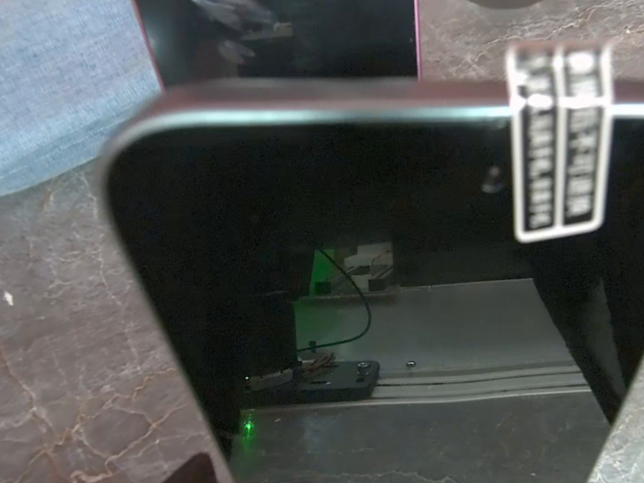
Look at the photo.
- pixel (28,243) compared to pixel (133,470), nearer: Pixel (133,470).
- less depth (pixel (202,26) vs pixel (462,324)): Pixel (462,324).
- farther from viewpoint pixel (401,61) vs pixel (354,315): Pixel (401,61).
